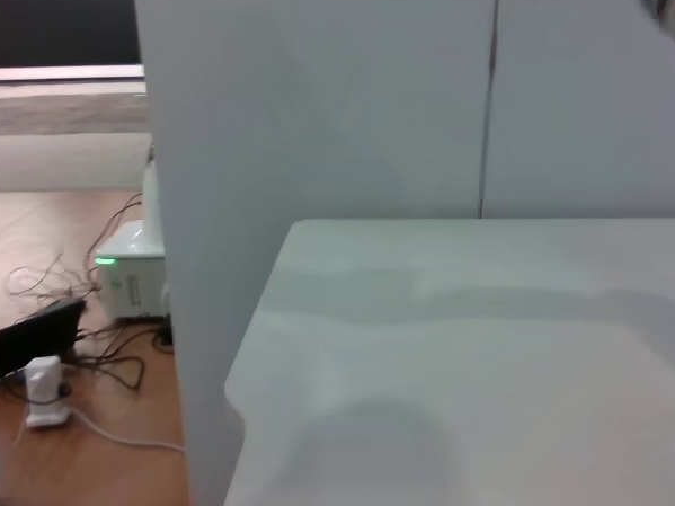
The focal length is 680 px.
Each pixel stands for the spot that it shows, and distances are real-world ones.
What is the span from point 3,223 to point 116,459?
2.167 metres

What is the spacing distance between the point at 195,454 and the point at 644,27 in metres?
0.789

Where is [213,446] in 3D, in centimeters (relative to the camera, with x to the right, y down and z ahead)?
(-17.5, 27.4, 96.8)

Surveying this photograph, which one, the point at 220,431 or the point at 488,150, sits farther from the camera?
the point at 220,431

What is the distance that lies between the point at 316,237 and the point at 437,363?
296 millimetres

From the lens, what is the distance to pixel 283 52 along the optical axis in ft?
2.495

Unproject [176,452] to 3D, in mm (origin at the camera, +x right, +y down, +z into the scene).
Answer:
(-407, 505, 1736)

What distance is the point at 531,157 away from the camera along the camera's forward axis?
2.582 feet

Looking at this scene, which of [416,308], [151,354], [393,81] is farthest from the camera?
[151,354]

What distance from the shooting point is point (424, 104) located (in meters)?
0.770

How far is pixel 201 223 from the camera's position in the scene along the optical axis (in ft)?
2.770

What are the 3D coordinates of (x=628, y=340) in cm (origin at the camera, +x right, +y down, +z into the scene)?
(21.6, 6.5, 50.9)

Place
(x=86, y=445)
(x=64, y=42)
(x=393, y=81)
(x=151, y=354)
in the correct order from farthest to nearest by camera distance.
1. (x=64, y=42)
2. (x=151, y=354)
3. (x=86, y=445)
4. (x=393, y=81)

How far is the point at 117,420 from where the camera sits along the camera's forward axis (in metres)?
1.867

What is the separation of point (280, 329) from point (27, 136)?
518.5cm

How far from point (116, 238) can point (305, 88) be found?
71.00 inches

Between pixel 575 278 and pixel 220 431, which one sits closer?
pixel 575 278

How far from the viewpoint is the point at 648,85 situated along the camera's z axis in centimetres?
75.4

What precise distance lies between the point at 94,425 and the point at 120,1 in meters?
4.599

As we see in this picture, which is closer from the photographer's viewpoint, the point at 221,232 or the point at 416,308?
the point at 416,308

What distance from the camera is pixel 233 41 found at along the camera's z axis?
0.760 meters

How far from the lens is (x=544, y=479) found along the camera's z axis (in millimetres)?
359

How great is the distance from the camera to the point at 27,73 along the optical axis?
6083mm
